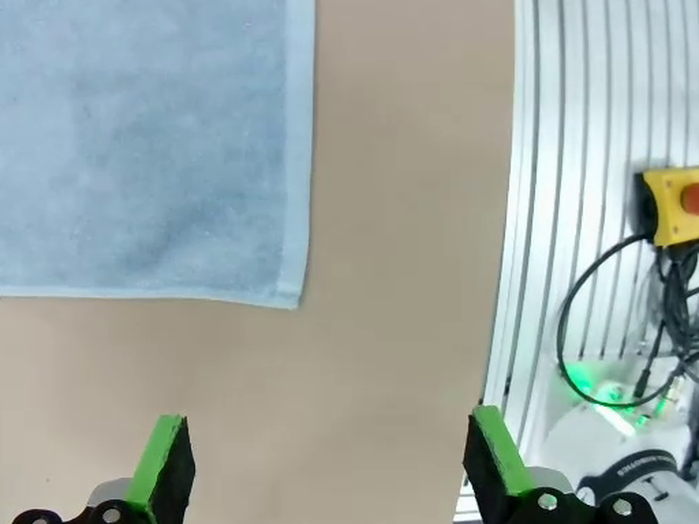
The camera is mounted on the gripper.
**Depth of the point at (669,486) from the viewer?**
38 centimetres

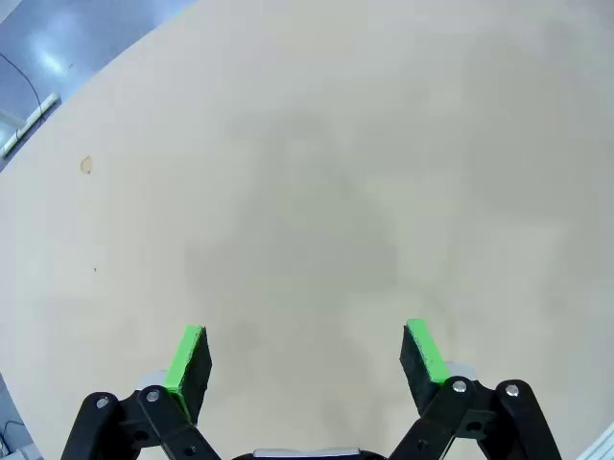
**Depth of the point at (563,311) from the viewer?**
23 centimetres

